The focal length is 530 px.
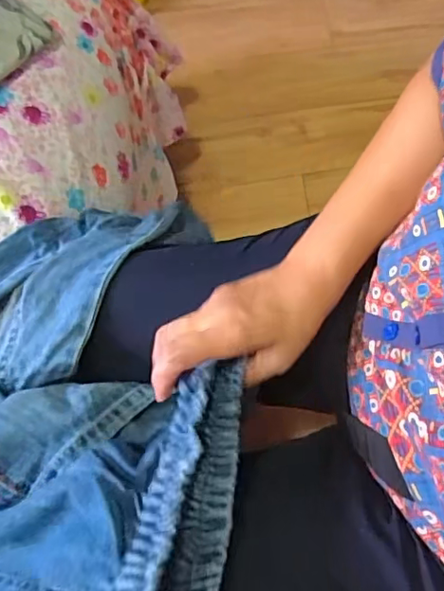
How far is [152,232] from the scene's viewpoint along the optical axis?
0.584m

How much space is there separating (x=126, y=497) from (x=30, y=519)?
6.3cm

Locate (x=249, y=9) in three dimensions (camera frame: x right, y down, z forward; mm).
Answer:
(73, -730, 1266)

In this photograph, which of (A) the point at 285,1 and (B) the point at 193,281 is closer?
(B) the point at 193,281

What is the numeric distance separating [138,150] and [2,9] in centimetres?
25.6

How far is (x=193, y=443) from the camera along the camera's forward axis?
0.395 m

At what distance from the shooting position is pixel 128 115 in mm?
761

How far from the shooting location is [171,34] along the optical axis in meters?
1.228

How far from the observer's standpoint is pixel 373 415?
40.9cm

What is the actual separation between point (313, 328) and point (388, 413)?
0.084 metres

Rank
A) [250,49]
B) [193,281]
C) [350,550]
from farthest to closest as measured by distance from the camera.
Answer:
[250,49] → [193,281] → [350,550]

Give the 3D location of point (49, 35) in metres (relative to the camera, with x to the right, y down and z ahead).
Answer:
(-0.200, -0.321, 0.660)

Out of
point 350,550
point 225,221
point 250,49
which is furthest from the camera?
point 250,49

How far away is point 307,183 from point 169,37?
512 millimetres

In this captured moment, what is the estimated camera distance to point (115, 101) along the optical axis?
72.4 cm

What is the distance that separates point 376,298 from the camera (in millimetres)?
394

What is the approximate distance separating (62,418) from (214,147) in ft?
2.612

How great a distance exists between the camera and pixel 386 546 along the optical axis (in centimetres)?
40.1

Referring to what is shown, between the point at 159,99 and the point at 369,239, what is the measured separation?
24.87 inches

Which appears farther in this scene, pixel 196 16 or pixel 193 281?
pixel 196 16

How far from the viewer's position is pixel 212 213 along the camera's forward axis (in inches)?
42.03

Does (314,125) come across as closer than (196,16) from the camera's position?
Yes

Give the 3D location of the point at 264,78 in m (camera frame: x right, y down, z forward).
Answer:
(0.101, -0.508, 1.167)
